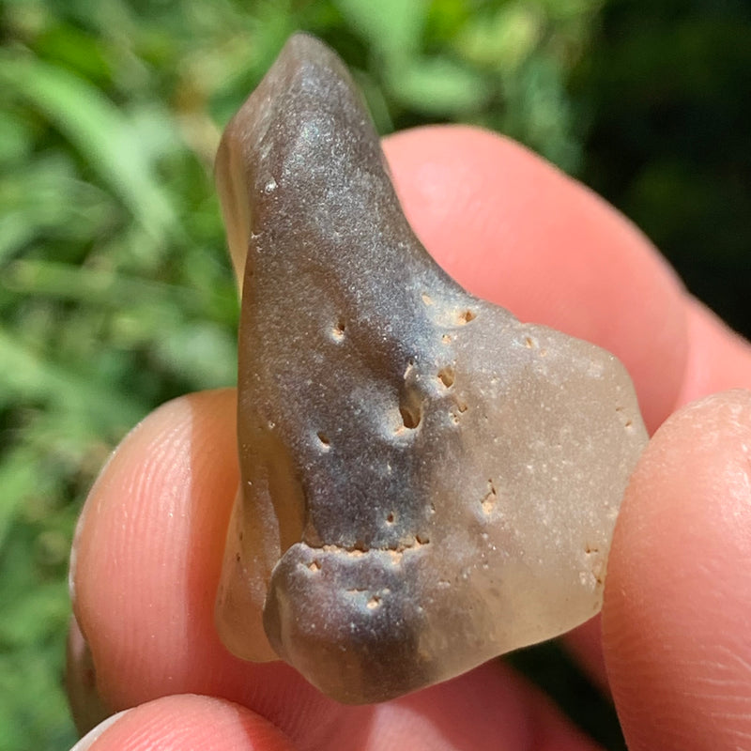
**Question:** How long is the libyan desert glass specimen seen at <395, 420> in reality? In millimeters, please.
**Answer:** 33

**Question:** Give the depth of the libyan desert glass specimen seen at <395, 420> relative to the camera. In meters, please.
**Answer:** 0.07

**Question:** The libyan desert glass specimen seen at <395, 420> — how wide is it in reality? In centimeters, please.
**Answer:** 2

